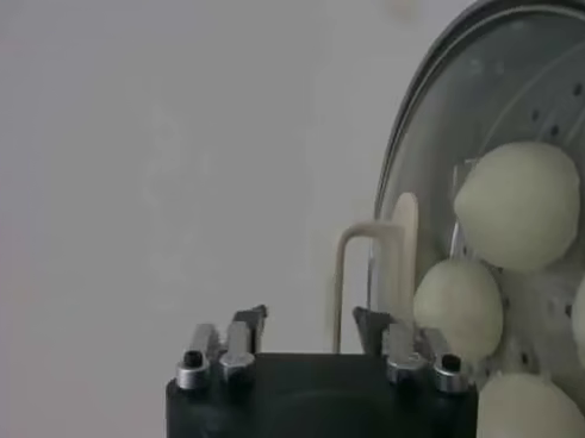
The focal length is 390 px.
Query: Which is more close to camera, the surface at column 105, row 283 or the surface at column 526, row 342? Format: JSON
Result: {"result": "surface at column 526, row 342"}
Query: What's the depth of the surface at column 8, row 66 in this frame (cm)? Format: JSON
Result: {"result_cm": 49.0}
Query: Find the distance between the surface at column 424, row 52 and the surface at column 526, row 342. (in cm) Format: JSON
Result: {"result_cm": 39.7}
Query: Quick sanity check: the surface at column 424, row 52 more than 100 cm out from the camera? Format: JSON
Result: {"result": false}
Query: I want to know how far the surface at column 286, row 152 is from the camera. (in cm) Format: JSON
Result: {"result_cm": 51.1}
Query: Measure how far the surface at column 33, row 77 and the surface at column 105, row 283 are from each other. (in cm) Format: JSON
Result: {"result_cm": 27.6}
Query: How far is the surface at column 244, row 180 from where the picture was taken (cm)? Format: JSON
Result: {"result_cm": 51.4}
